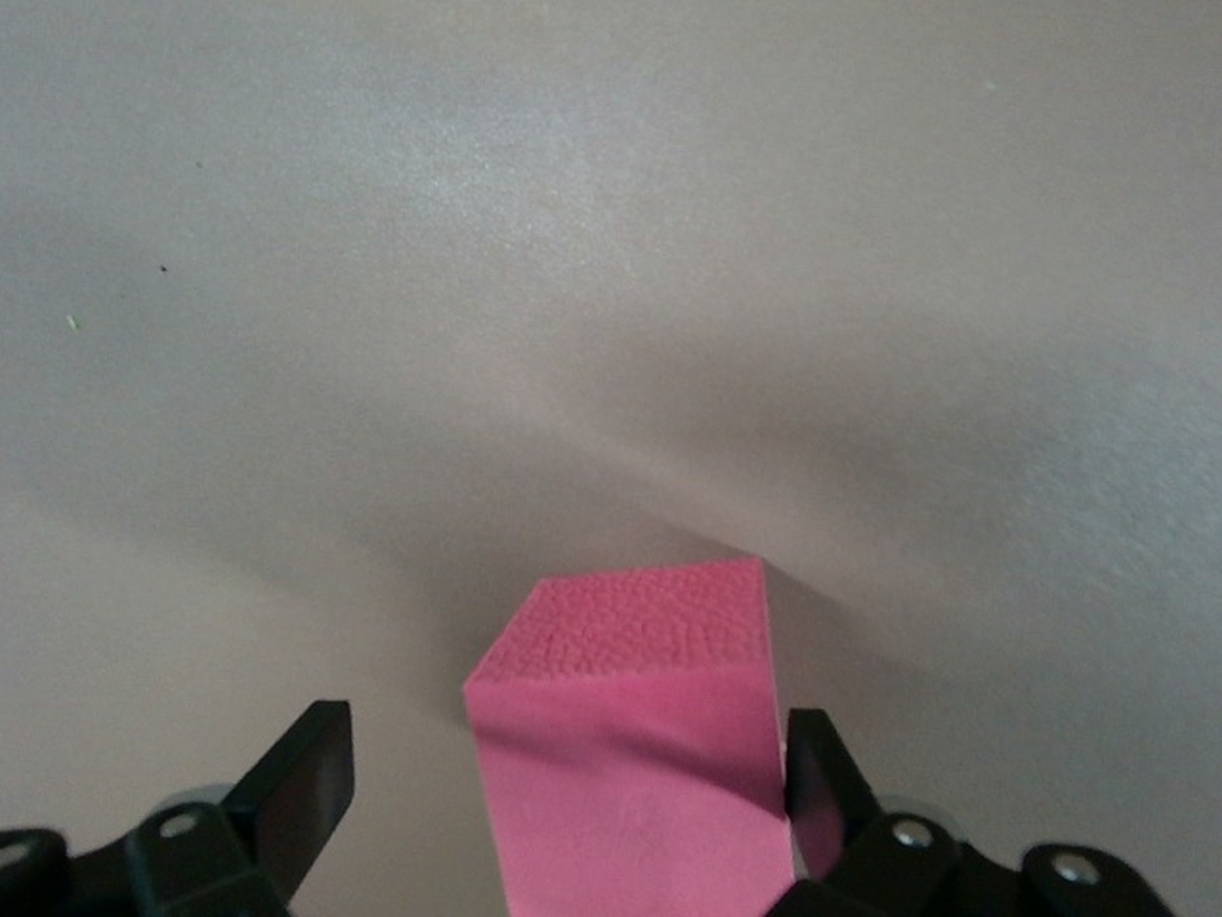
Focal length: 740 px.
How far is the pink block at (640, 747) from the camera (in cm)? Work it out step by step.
Real span ≈ 5.8 cm
Endpoints: (479, 764), (777, 734)
Apparent span = √((777 − 479)² + (764 − 734)²) = 300 px
Depth = focal length × real span ÷ apparent span = 740 × 5.8 ÷ 300 = 14.3 cm
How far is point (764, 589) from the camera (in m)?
0.17
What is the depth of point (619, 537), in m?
0.19
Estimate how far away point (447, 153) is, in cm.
17.8
